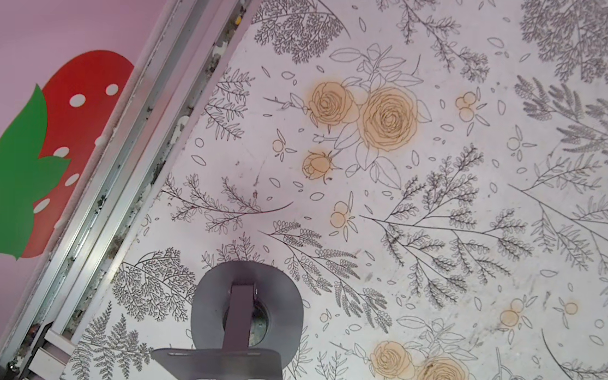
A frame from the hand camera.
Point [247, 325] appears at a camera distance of 9 inches.
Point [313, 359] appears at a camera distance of 10 inches.
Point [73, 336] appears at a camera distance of 11 inches.
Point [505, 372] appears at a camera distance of 10 inches.
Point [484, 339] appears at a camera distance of 10 inches.
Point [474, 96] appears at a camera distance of 10 inches.
